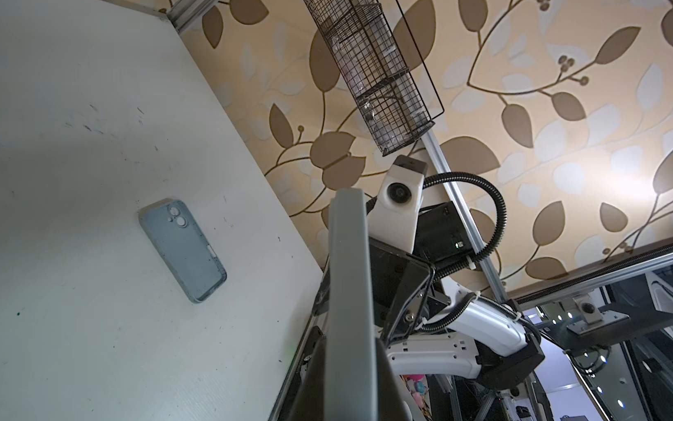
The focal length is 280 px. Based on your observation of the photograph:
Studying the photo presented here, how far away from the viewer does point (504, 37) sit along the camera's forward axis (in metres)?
0.552

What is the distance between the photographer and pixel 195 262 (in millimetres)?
453

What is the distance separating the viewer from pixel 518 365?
46.1 cm

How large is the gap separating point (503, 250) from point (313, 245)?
1.709 ft

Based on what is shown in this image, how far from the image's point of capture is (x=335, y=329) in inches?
2.91

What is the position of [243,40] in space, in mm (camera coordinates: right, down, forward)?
(-231, -398, 682)

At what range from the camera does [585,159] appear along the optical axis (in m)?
0.593

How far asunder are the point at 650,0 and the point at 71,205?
3.289 ft

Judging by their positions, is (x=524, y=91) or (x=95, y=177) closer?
(x=95, y=177)

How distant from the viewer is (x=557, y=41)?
1.752 feet

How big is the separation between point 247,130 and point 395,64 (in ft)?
1.379

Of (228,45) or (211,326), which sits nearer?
(211,326)

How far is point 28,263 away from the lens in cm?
29.7

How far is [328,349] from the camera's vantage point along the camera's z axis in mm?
71

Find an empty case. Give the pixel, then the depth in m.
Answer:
(183, 249), 0.443 m

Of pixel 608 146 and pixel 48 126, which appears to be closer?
pixel 48 126

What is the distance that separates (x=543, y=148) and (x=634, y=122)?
17.7 centimetres

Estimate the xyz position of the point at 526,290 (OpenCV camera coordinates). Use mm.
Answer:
(512, 201, 725)
